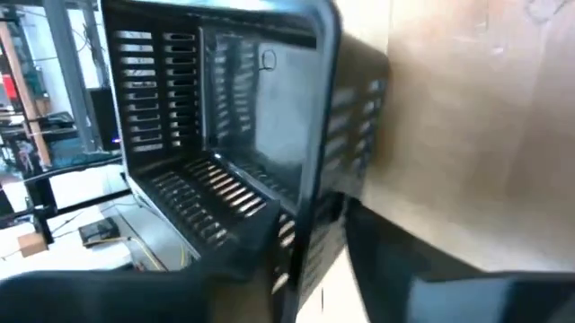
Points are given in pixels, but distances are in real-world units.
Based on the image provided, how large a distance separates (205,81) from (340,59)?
0.15m

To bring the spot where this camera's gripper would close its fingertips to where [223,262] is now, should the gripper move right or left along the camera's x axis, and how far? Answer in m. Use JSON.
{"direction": "left", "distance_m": 0.024}

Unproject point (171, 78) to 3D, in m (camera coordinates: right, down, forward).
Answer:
(-0.078, -0.057, 0.192)

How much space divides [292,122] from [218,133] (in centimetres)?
6.9

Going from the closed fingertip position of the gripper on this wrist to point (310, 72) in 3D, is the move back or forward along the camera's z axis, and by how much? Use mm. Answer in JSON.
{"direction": "forward", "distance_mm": 34}

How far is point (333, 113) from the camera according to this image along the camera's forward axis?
3.04 inches

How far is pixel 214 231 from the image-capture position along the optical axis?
6.08 inches

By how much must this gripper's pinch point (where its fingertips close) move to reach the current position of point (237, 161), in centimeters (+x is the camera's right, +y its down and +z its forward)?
(-4.5, -2.1, 8.9)

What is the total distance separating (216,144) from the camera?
20.9cm

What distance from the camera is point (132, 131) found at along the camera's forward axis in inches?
7.16

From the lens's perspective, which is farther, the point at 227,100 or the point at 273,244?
the point at 227,100

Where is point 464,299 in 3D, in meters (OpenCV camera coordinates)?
(0.028, 0.021, 0.046)

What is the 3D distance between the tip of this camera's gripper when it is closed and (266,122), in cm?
8.1

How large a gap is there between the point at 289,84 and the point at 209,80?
0.07 meters

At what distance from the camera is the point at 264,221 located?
0.275ft

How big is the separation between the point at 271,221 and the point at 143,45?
0.15 m

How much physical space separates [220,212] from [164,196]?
0.04m

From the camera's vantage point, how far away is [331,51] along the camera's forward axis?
2.61 inches

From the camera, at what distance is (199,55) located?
19.6 centimetres

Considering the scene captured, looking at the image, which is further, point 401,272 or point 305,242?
point 305,242

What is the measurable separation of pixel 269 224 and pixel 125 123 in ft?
0.46

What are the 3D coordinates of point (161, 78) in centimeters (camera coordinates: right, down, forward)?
(-8.3, -5.6, 18.8)

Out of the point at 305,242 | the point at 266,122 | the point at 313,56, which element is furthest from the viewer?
the point at 266,122

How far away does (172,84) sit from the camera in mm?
193

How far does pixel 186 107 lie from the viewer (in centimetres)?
20.3

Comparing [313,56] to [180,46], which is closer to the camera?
[313,56]

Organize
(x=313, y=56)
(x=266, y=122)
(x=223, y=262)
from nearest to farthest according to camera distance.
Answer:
(x=223, y=262) → (x=313, y=56) → (x=266, y=122)
